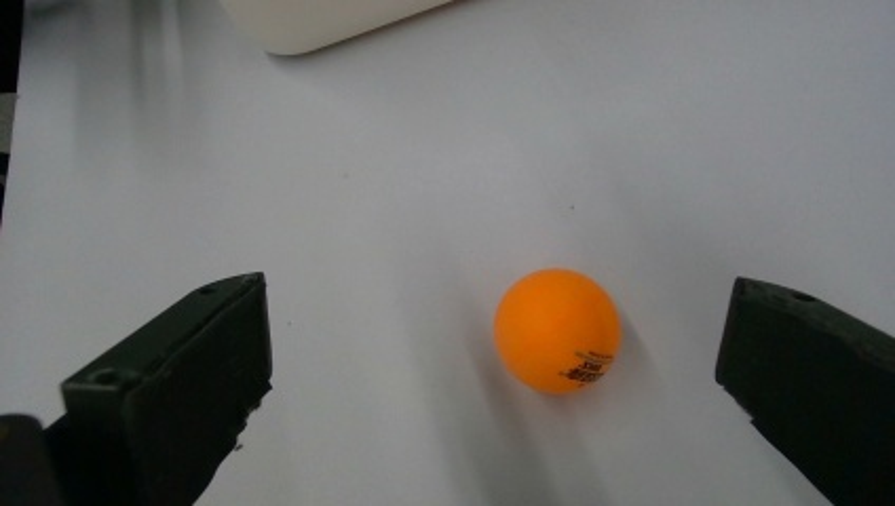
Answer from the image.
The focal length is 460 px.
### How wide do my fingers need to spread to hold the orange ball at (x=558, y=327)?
The span of the orange ball at (x=558, y=327) from edge to edge is 0.038 m.

